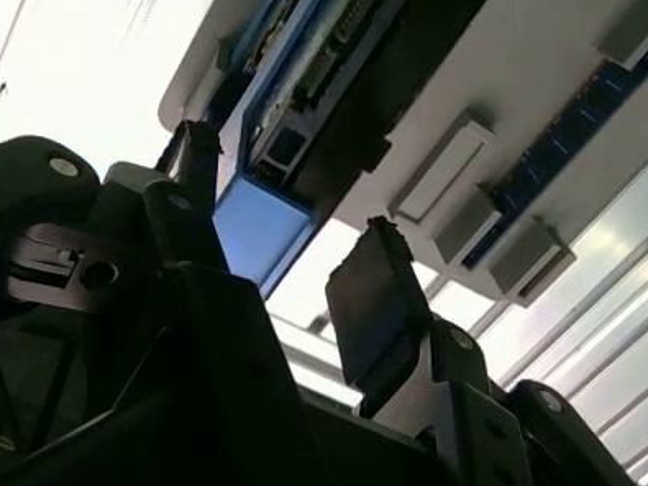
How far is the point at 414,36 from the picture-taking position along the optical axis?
131 mm

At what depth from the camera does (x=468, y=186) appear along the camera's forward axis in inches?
12.46

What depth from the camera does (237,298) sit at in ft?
0.296

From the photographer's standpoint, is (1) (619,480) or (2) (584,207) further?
(2) (584,207)

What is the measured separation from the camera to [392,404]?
0.388 feet

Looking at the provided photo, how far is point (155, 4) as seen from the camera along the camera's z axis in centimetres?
26.7

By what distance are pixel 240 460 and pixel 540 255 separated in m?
0.277

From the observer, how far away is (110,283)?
0.101 metres

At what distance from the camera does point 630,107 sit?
1.006ft

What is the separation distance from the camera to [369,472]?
0.086 m

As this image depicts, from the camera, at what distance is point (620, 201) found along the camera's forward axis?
13.45 inches

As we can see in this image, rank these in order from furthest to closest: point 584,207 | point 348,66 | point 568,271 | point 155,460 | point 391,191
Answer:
point 568,271 → point 584,207 → point 391,191 → point 348,66 → point 155,460

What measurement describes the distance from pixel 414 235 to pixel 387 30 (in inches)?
8.01

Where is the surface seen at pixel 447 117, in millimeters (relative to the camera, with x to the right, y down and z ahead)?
(54, -56, 298)

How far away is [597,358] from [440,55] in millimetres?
314

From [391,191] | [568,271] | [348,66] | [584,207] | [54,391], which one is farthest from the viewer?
[54,391]

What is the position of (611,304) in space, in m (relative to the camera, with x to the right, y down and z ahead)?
(0.156, 0.034, 0.376)

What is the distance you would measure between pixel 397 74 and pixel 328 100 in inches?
0.58

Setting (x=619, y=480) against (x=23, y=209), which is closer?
(x=23, y=209)

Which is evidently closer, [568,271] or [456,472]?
[456,472]

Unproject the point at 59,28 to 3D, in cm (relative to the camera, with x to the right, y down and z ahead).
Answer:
(-11.3, -9.2, 26.7)

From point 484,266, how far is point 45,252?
0.277 meters

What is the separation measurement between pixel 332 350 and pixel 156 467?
30.9 cm
